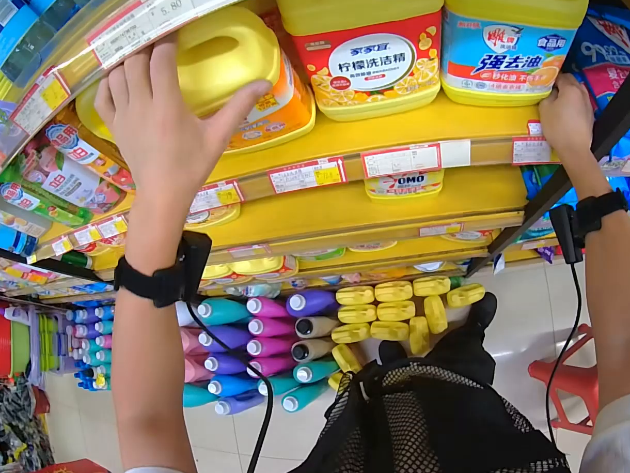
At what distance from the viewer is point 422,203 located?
0.592 meters

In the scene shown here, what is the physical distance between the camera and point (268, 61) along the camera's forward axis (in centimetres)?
21.9

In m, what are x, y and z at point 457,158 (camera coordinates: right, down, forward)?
(0.164, -0.094, 0.337)

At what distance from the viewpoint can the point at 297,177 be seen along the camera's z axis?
383 millimetres

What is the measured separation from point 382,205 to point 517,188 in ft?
0.938

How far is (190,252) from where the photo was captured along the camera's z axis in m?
0.291

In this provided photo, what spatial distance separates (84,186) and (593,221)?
2.115 feet

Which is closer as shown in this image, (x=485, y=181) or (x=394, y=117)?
(x=394, y=117)

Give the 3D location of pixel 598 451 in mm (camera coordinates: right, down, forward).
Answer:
(212, 162, 122)

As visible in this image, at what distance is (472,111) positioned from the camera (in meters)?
0.335

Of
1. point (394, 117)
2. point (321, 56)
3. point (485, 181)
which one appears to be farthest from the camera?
point (485, 181)

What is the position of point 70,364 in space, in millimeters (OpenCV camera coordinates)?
(-1530, 727, 1391)

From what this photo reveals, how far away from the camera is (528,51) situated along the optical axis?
221 mm

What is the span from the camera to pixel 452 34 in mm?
242

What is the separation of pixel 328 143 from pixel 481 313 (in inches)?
45.41

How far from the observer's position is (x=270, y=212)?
2.196 feet

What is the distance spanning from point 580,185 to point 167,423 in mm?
481

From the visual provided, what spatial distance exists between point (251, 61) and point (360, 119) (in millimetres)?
178

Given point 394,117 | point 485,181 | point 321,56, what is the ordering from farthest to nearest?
point 485,181 → point 394,117 → point 321,56

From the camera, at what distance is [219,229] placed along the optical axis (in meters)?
0.716

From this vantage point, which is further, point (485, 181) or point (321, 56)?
point (485, 181)

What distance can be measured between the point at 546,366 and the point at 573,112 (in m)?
1.340
